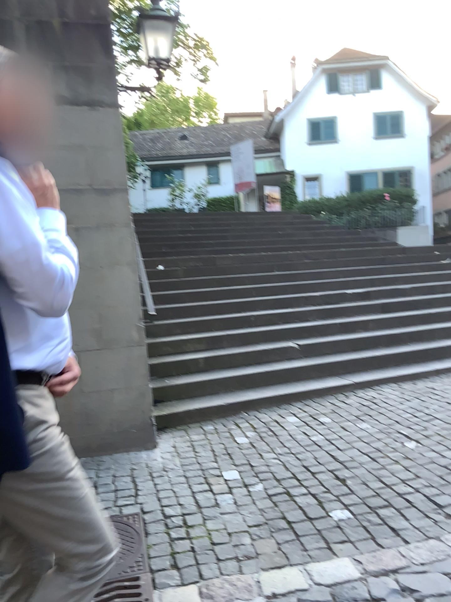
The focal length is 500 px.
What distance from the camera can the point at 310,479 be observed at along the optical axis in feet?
9.82

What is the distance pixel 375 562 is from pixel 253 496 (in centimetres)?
80

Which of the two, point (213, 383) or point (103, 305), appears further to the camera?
point (213, 383)

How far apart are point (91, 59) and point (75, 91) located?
26 cm

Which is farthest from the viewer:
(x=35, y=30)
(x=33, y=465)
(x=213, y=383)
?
(x=213, y=383)

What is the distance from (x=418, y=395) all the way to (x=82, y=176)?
332 cm

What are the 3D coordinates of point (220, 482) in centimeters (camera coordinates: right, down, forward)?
(-2, 114, 303)

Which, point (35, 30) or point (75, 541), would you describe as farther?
point (35, 30)

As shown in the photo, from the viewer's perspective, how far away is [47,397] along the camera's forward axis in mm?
1333

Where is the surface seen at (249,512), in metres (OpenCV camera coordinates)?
(0.13, 1.16, 2.66)

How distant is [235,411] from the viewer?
4.31 metres

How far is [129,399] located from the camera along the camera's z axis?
3.61 metres

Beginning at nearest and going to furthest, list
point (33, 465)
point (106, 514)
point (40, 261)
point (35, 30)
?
point (40, 261) < point (33, 465) < point (106, 514) < point (35, 30)

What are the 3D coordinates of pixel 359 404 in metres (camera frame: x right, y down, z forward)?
(1.15, 0.94, 4.27)

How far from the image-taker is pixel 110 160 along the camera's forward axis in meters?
3.57

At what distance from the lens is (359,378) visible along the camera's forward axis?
15.7ft

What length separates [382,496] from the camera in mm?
2754

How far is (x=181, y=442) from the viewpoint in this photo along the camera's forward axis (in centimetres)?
371

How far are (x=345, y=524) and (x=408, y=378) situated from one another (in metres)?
2.60

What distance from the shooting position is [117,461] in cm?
343

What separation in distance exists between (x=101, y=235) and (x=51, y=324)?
7.99 ft

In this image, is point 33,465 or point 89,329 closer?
point 33,465

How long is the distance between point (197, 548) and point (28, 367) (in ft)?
5.34
